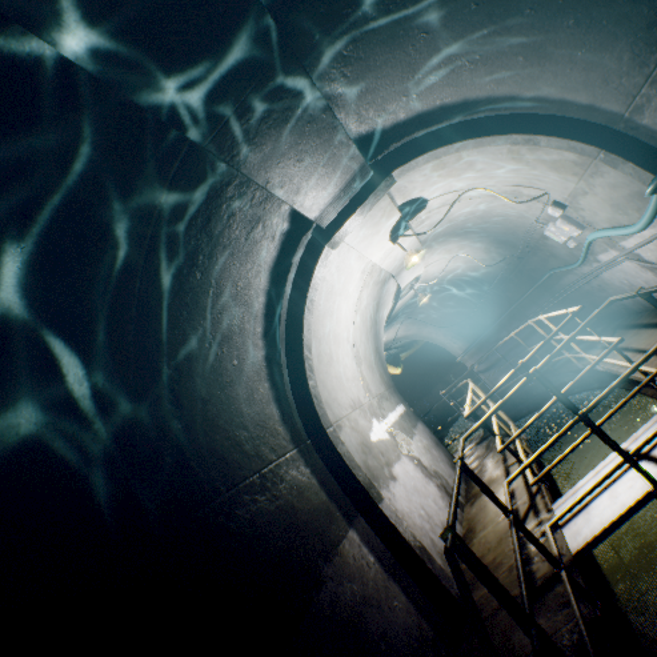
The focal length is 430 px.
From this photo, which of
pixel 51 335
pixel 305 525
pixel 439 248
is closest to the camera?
pixel 51 335

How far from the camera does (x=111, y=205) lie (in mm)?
2410

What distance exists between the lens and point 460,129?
4.22 metres

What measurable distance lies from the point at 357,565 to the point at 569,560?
1.77 m

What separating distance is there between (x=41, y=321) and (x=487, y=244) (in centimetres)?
920

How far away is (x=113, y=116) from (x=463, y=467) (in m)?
3.20

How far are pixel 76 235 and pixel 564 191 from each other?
231 inches

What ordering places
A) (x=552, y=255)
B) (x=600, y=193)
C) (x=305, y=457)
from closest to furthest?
1. (x=305, y=457)
2. (x=600, y=193)
3. (x=552, y=255)

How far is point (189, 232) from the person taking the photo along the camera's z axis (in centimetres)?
306

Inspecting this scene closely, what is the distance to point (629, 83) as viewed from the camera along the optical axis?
3110 mm

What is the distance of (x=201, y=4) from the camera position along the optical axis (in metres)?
1.93

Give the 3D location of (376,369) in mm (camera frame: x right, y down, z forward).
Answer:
(988, 804, 8632)

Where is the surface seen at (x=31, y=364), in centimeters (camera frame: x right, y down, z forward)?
(-144, 17, 216)

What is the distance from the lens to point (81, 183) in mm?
2207

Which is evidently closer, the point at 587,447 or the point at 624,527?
the point at 624,527

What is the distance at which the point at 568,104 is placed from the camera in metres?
3.69

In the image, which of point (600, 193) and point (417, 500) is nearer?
point (600, 193)

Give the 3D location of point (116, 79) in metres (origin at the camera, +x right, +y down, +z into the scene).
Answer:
(-0.98, -1.17, 1.94)

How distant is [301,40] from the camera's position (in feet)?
8.51

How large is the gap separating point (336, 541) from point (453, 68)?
4.19 m

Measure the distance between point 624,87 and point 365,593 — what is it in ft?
15.2

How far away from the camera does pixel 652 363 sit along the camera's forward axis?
17.7ft

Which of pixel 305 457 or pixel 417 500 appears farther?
pixel 417 500
